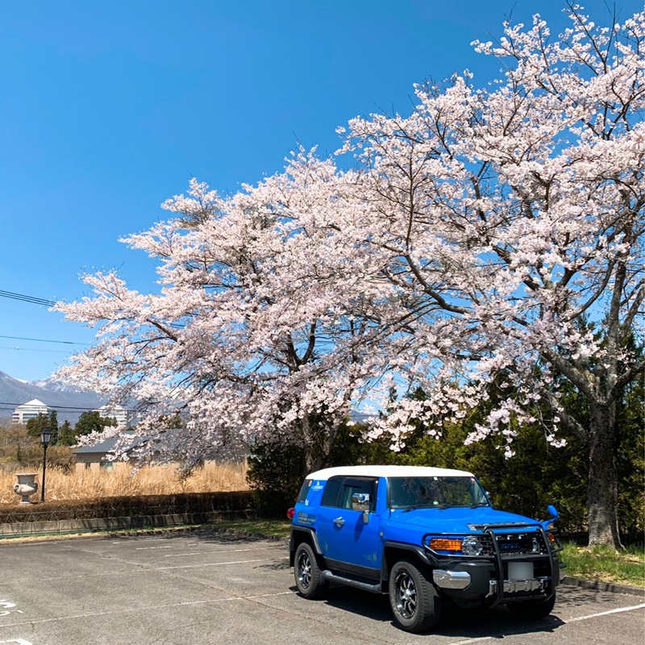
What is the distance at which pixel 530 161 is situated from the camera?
11359mm

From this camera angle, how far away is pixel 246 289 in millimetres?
17469

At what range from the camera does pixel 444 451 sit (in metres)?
17.0

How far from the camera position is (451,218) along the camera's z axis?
43.0 feet

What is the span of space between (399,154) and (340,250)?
2.24 meters

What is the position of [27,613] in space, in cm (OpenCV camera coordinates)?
(-387, 382, 833)

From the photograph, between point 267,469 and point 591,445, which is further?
point 267,469

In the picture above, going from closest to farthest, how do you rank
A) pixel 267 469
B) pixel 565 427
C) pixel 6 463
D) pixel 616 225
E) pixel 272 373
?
1. pixel 616 225
2. pixel 565 427
3. pixel 272 373
4. pixel 267 469
5. pixel 6 463

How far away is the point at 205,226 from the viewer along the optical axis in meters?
19.5

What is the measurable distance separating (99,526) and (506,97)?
724 inches

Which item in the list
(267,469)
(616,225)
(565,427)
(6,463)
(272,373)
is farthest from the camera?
(6,463)

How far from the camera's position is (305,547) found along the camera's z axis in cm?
943

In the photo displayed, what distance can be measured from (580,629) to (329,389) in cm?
672

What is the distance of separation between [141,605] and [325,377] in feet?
20.3

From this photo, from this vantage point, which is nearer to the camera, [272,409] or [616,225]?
[616,225]

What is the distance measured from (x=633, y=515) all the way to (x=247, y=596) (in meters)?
8.44

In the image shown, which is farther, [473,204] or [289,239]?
[289,239]

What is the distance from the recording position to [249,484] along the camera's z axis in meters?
25.3

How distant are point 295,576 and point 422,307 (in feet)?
17.8

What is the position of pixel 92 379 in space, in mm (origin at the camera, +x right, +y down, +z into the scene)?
(-6995, 1727, 19312)

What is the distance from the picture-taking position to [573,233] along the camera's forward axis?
11.1 meters

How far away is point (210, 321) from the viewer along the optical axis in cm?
1695

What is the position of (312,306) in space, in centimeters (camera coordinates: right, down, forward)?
(-21, -33, 1315)
